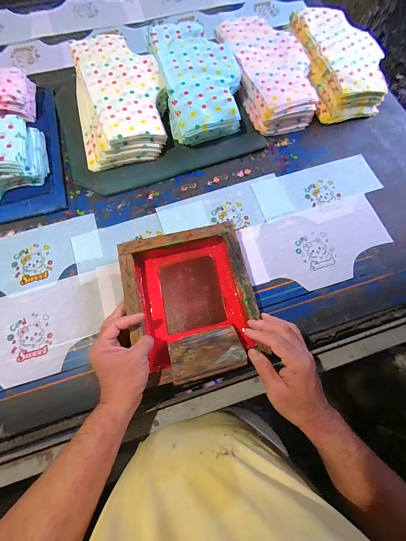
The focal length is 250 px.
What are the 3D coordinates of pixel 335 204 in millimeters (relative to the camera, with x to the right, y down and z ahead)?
(295, -146, 548)

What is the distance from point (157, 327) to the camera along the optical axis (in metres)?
0.455

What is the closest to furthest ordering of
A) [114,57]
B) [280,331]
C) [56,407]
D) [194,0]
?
[280,331] → [56,407] → [114,57] → [194,0]

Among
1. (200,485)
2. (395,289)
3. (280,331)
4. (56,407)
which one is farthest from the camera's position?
(395,289)

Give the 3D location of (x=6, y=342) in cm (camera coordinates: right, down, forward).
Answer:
(-36.0, 13.3, 45.1)

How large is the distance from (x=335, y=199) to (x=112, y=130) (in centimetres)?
50.1

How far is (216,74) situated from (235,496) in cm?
74.4

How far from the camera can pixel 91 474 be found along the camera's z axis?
0.303 metres

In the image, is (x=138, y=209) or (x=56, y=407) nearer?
(x=56, y=407)

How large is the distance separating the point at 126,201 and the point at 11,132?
0.881 feet

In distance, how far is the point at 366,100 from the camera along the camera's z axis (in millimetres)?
610

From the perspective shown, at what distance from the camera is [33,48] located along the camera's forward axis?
729 millimetres

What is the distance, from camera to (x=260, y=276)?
495 millimetres

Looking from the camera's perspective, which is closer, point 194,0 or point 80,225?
point 80,225

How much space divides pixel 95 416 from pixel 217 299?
270 mm

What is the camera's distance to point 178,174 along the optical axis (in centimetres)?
57.0

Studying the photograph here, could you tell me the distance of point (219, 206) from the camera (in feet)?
1.786

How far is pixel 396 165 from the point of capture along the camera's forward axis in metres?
0.601

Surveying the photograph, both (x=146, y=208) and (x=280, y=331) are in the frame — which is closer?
(x=280, y=331)

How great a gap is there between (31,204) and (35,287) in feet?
0.614

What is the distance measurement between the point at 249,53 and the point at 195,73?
17.8 centimetres

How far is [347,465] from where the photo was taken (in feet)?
1.017

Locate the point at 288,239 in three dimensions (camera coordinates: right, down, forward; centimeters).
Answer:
(18.1, -6.6, 52.1)
